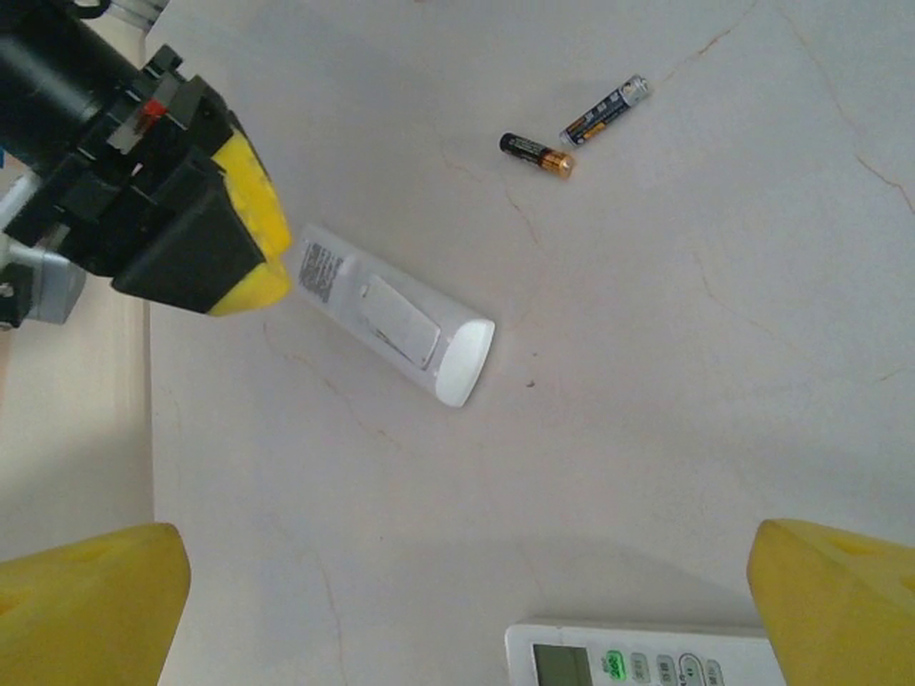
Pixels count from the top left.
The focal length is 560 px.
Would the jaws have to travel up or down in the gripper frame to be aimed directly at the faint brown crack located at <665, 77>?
up

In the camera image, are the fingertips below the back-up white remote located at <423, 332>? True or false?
True.

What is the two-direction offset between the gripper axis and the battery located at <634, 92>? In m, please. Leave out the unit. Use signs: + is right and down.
0.074, -0.065

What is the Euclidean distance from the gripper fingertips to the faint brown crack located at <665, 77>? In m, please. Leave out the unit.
0.226

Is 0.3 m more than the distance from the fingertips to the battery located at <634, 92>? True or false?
True.

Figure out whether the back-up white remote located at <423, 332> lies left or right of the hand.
left

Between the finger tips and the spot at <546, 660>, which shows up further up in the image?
The finger tips.

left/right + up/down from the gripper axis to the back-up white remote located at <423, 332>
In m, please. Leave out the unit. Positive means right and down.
-0.021, 0.051

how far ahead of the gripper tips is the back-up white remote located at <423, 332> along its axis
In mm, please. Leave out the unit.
198

